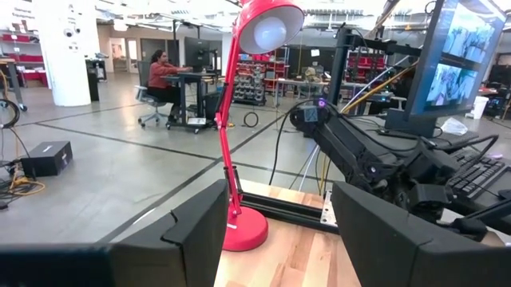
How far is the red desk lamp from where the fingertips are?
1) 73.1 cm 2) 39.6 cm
2
